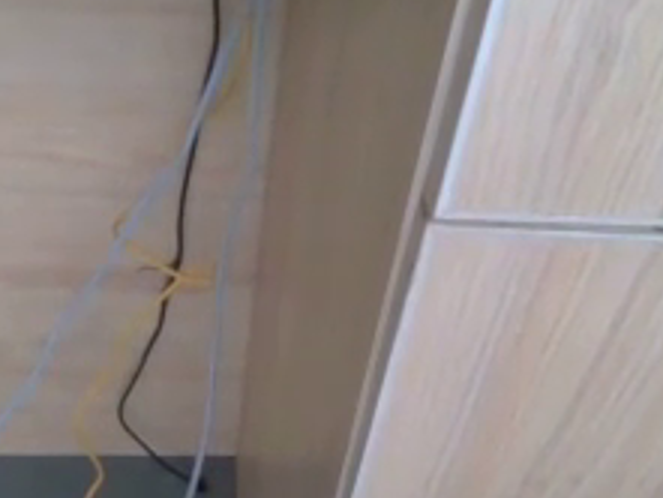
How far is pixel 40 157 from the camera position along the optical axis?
0.931 m

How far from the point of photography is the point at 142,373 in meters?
1.130

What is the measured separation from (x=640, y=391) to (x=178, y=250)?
2.121 ft

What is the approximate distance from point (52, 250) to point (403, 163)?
0.695 metres

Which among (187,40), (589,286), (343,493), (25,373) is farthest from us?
(25,373)

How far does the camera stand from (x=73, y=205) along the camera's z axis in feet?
3.176

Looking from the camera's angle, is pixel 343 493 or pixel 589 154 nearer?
pixel 589 154

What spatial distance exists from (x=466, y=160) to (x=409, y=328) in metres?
0.082

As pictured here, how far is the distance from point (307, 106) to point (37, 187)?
397 mm

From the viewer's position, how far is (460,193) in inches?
13.92

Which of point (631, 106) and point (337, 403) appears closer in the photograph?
point (631, 106)

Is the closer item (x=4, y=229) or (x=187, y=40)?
(x=187, y=40)

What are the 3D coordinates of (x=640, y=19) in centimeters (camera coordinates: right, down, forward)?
(9.1, -6.6, 31.5)

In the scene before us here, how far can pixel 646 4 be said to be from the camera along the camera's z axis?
0.312m

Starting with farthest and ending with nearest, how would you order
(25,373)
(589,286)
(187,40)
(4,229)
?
1. (25,373)
2. (4,229)
3. (187,40)
4. (589,286)

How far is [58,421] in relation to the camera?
1.159 m

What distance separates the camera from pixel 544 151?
34.5 cm

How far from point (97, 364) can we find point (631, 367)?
0.783m

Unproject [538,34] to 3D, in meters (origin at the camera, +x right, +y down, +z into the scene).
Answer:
(0.062, -0.062, 0.315)

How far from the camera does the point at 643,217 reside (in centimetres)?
36.8

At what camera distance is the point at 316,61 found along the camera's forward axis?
617 millimetres

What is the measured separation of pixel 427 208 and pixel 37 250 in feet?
2.351

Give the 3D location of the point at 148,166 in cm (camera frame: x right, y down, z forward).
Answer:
(-16.8, -7.2, 94.5)
